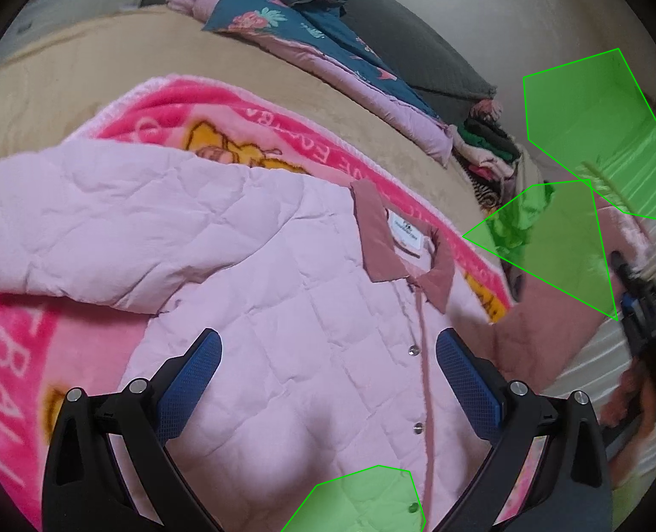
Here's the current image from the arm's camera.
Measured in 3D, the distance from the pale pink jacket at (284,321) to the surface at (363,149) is 22.4 inches.
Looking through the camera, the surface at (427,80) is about 53.8 inches away.
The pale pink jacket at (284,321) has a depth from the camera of 9.0 inches.
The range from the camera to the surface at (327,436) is 7.4 inches.
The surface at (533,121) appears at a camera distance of 59.5 inches.
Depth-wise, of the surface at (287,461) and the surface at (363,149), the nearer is the surface at (287,461).
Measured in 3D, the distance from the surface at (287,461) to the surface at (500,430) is 6.6 inches.
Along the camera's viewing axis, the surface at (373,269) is 13.3 inches out.
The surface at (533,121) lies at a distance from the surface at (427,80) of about 45.5 inches.
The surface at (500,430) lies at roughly 2.1 inches from the camera.
